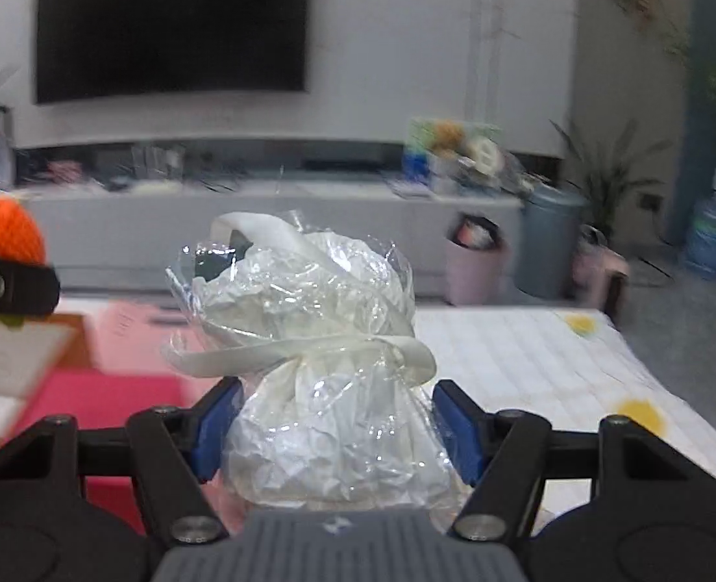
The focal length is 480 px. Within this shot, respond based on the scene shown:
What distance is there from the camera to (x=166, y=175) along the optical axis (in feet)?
6.159

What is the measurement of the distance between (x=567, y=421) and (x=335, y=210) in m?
1.433

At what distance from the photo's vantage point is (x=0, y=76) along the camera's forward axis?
1635 millimetres

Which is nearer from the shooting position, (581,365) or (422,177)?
(581,365)

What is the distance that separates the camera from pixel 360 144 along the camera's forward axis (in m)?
1.998

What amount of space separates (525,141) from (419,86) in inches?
21.75

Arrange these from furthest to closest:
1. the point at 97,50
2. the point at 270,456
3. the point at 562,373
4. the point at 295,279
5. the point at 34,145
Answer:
the point at 34,145
the point at 97,50
the point at 562,373
the point at 295,279
the point at 270,456

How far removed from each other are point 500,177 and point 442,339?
153.5cm

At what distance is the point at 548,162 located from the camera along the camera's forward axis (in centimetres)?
210.5

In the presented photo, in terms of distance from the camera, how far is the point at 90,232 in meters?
1.747

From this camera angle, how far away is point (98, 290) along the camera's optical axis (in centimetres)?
164.0

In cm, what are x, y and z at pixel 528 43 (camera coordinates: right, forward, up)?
(76.3, 186.5, 107.9)

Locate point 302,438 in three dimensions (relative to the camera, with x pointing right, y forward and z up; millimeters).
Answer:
(-12, 102, -32)

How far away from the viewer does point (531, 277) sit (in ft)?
6.001

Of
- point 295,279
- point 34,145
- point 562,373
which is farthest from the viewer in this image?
point 34,145

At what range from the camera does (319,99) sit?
1.892 m

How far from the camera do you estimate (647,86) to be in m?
1.983

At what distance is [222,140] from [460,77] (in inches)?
40.91

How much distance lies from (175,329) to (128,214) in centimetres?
132.8

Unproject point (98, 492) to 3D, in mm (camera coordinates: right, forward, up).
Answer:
(-157, 251, -125)

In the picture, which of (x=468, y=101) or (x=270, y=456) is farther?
(x=468, y=101)

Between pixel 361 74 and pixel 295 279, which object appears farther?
pixel 361 74

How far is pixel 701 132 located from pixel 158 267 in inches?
110.07
